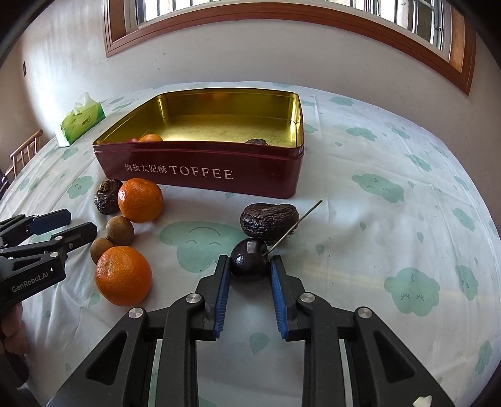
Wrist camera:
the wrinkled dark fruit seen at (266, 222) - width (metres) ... 0.03
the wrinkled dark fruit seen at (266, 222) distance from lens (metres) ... 0.12
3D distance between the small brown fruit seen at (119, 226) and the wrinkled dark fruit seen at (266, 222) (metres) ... 0.11
